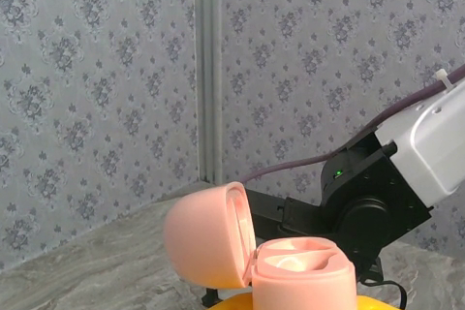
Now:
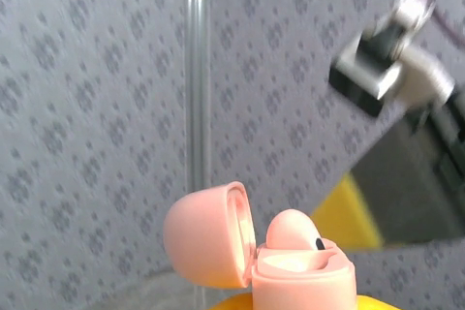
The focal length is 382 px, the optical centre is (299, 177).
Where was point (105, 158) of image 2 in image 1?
[115, 78]
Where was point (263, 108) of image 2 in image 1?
[276, 31]
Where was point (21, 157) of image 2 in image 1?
[32, 73]
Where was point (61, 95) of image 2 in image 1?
[68, 8]
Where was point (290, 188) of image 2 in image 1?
[302, 117]
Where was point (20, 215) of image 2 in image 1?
[35, 133]
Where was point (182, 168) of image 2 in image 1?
[193, 93]
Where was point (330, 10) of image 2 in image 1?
out of view
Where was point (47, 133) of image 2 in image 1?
[56, 49]
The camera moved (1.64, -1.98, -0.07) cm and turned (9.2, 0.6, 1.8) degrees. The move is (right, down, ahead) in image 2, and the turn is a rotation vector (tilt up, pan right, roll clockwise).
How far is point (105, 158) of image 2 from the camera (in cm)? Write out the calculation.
Match in image 1: (115, 78)
Lens distortion: small
Without the rotation = (115, 78) rotated by (-9.2, -0.6, -1.8) degrees = (113, 147)
Disparity in y = 147 − 158 = -11 px
Pixels from centre = 147 − 177 = -30 px
Depth = (focal length × move down − pixels from centre × move ahead) ÷ disparity = (382 × (-1.98) − (-30) × (-0.07)) ÷ (-11) = (-756.36 − 2.1) ÷ (-11) = -758.46 ÷ (-11) = 69.0 cm
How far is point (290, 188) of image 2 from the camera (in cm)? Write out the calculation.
Match in image 1: (302, 117)
Lens distortion: small
Without the rotation = (302, 117) rotated by (-9.2, -0.6, -1.8) degrees = (297, 179)
Disparity in y = 179 − 188 = -9 px, too small to triangulate
Depth ≈ 80.7 cm
